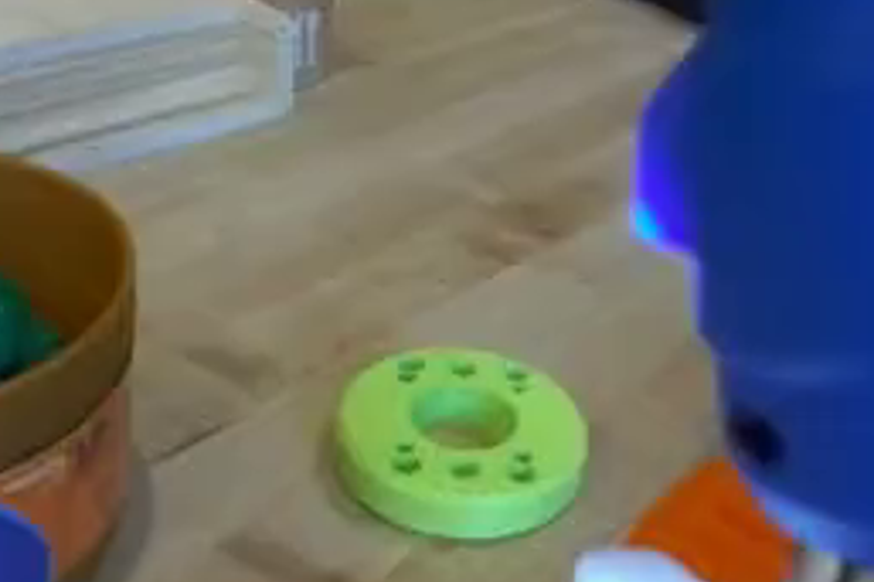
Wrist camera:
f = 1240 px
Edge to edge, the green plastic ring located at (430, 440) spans 8.6 centimeters.
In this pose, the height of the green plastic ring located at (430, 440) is 2.2 centimeters.
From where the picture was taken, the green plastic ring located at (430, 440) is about 44.2 centimeters away.
